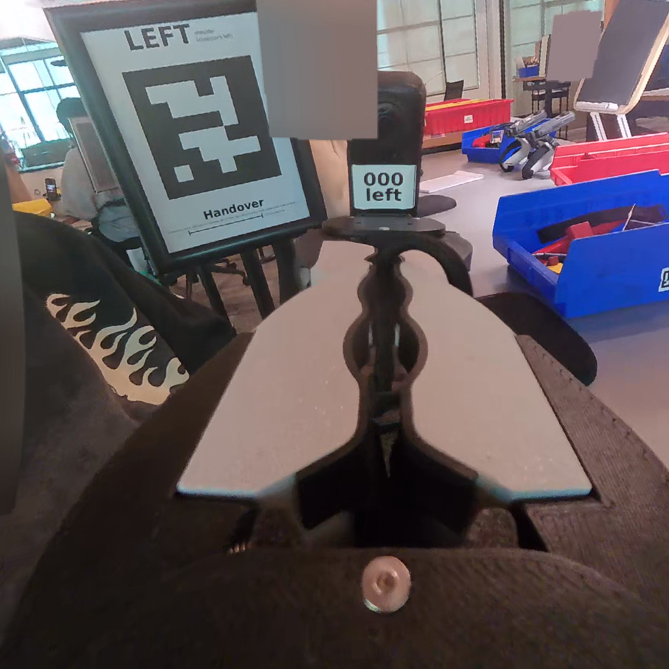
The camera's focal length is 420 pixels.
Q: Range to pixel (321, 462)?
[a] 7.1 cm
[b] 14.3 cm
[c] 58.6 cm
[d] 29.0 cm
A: [a]
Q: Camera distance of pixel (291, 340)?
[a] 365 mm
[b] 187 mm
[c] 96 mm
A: [c]
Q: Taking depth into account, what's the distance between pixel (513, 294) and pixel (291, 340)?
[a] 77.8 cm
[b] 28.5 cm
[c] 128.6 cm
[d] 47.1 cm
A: [d]
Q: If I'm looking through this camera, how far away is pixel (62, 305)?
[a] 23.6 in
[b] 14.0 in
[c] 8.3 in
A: [b]
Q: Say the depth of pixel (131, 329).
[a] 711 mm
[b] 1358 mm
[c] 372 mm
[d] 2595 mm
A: [c]
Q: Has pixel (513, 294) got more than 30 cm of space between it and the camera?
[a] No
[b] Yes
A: [b]
